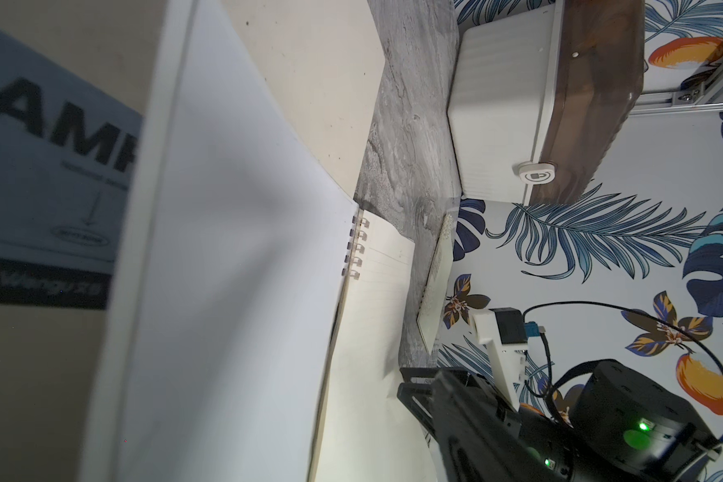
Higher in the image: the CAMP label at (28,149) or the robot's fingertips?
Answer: In the image, the CAMP label at (28,149) appears higher than the robot's fingertips.
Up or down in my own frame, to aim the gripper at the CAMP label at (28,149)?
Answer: The gripper should go up.
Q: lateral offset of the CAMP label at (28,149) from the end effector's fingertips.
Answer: 2.9 in to the left or so.
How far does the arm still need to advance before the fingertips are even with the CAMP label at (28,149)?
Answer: Looks like 0.3 in.
